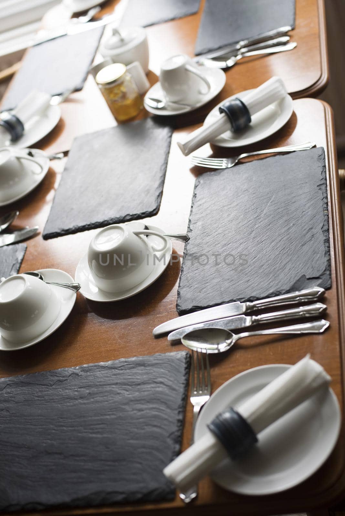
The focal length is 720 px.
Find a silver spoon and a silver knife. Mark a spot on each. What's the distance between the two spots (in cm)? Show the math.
Silver spoon: at (229, 338), depth ~ 92.3 cm
Silver knife: at (239, 308), depth ~ 95.1 cm
Gap across the image ~ 3.9 cm
Depth gap = 95.1 - 92.3 = 2.8 cm
Distance = sqrt(gap across the image**2 + depth gap**2) = sqrt(3.9**2 + 2.8**2) = 4.8 cm
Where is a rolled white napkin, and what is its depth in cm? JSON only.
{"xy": [253, 415], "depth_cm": 80.5}
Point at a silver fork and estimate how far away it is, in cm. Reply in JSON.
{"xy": [197, 401], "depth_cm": 88.8}
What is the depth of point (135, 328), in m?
1.006
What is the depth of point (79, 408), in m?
0.939
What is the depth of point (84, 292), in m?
1.076
